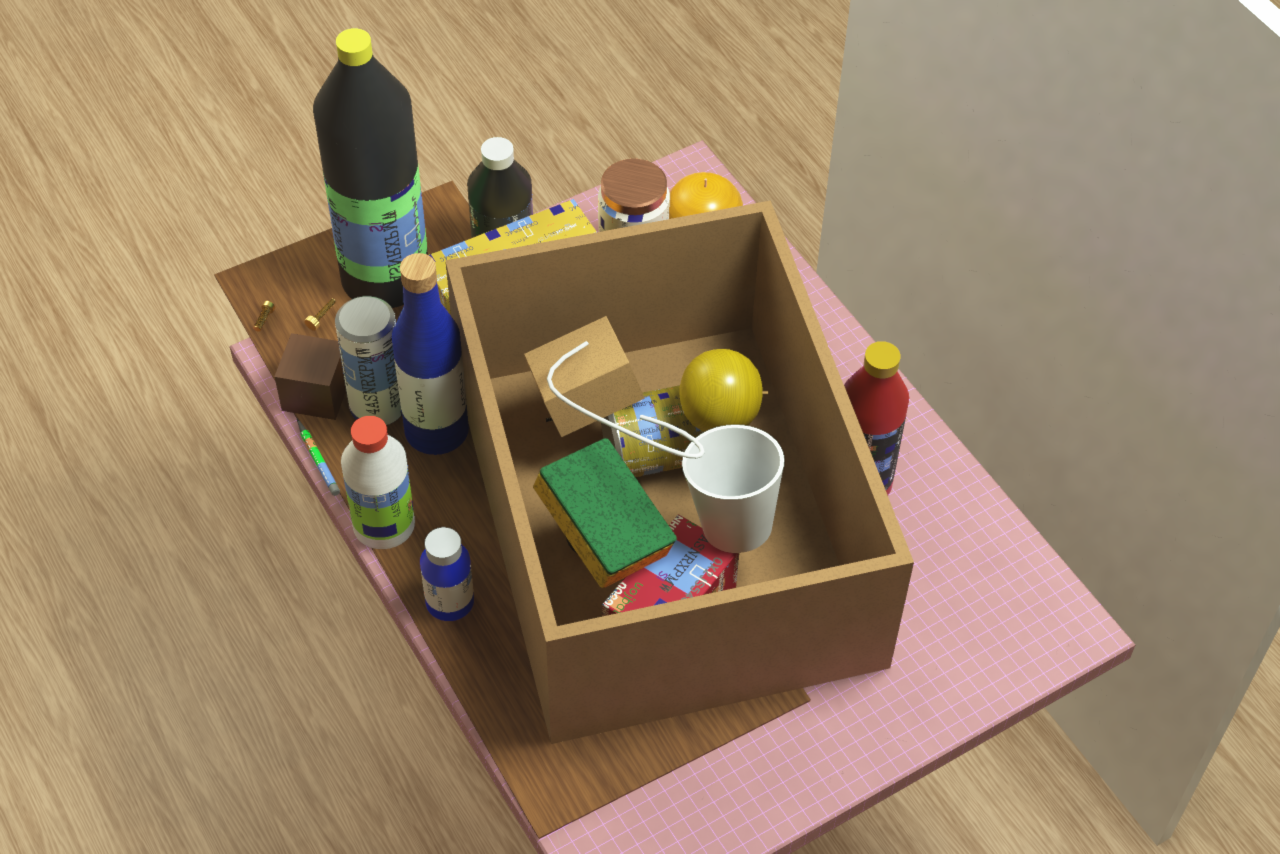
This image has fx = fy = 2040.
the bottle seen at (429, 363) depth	1.77 m
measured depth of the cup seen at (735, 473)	1.75 m
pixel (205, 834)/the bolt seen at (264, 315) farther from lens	Pixel (205, 834)
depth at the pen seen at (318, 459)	1.87 m
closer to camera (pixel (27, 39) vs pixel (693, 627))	Pixel (693, 627)
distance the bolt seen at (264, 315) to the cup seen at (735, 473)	0.52 m
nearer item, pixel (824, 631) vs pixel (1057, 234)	Pixel (824, 631)
